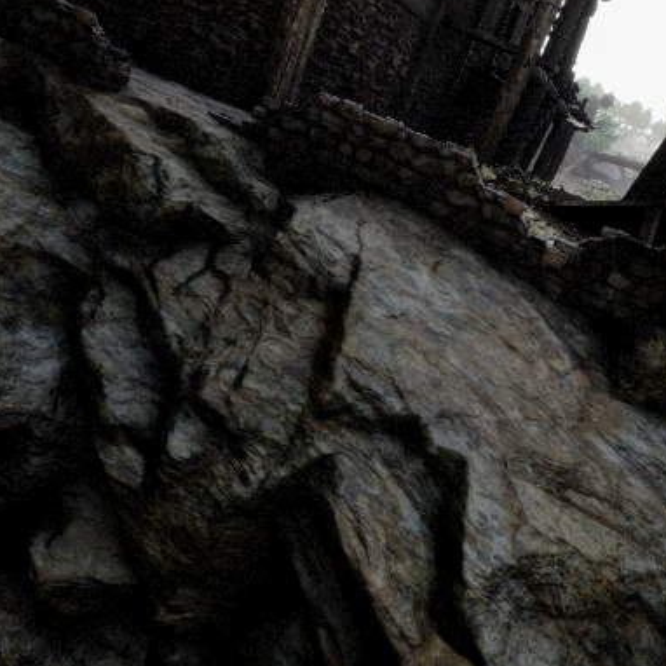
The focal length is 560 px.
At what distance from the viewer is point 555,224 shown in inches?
346

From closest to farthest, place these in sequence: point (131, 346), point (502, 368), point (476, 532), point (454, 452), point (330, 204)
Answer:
point (476, 532), point (454, 452), point (502, 368), point (131, 346), point (330, 204)

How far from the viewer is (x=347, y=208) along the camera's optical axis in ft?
18.2

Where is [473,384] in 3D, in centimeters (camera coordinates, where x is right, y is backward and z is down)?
(111, -457, 41)

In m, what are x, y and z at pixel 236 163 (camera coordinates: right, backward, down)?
(-1.02, -5.74, -1.78)

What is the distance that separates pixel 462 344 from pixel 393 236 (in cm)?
133

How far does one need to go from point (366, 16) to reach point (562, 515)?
852cm

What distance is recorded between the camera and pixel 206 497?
4.42m

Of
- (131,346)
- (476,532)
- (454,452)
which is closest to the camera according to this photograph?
(476,532)

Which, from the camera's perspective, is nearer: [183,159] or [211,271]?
[211,271]

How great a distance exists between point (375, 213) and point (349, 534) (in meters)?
3.07

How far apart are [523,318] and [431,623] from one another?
2.75m

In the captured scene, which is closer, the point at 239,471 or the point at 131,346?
the point at 239,471

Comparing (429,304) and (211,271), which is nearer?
(429,304)

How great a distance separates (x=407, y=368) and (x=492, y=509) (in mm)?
1197

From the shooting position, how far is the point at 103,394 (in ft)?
15.7

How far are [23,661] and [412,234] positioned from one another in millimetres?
5078

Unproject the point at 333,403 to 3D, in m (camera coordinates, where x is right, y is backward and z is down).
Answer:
(0.00, -4.30, 0.54)

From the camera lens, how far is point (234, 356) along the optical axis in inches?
184

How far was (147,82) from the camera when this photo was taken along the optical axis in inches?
266

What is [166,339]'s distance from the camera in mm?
5000

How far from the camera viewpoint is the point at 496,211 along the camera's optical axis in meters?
5.48

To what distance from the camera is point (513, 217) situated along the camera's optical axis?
544cm
